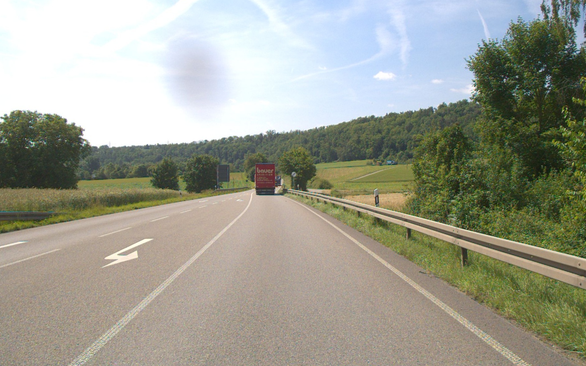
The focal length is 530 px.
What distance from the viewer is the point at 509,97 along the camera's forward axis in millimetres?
26116

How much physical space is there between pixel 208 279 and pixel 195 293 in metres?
1.22

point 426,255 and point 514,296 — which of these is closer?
point 514,296

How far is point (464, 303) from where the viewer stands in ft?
22.8

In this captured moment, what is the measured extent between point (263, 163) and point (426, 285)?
60056 millimetres

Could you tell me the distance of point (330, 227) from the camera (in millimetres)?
18623

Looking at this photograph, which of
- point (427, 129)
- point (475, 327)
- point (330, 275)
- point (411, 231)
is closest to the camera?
point (475, 327)

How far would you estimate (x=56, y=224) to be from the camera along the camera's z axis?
850 inches

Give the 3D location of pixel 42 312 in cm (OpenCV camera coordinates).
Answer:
(-297, 147, 633)

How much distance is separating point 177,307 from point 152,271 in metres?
2.68

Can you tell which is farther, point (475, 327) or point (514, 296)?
point (514, 296)

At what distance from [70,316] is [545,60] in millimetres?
26179

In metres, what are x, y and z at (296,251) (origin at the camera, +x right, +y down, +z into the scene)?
(0.07, 1.46, 11.88)

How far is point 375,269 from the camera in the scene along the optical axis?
955cm

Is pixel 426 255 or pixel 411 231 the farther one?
pixel 411 231

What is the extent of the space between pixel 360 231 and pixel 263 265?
7820 millimetres

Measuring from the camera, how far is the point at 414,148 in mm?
25000

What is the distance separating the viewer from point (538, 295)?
6580 millimetres

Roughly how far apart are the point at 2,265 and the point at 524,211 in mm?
14588

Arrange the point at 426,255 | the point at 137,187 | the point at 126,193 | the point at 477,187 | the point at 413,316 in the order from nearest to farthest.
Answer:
1. the point at 413,316
2. the point at 426,255
3. the point at 477,187
4. the point at 126,193
5. the point at 137,187

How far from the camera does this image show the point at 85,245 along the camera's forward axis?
44.2ft

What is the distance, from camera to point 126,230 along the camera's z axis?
17565mm

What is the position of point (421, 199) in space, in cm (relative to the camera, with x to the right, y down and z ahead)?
(579, 71, 2408)
